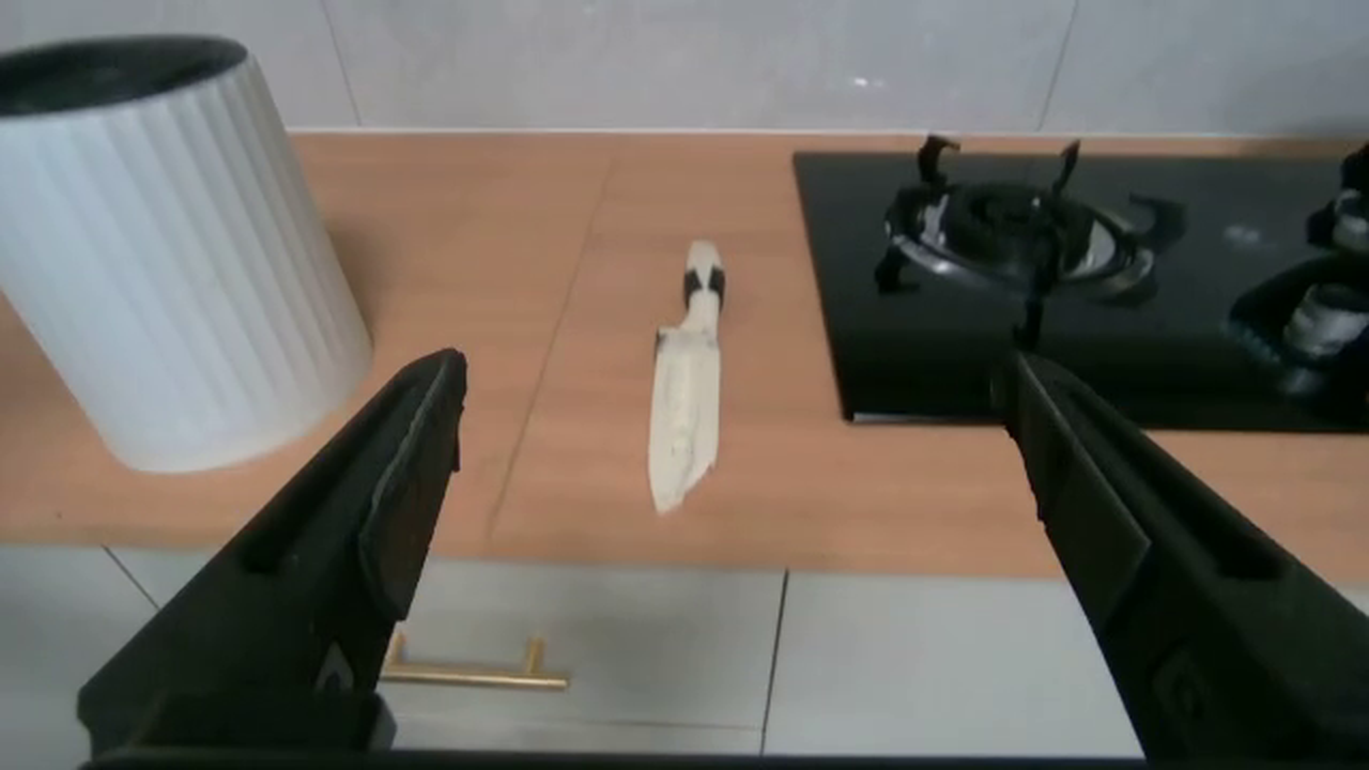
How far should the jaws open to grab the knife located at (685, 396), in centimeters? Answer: My estimate is 4.1 centimeters.
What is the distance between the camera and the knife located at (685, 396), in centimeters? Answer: The knife located at (685, 396) sits about 42.0 centimeters away.
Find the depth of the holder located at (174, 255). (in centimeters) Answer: The depth is 34.4 centimeters.
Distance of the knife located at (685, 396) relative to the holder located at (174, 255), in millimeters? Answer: About 273 millimeters apart.
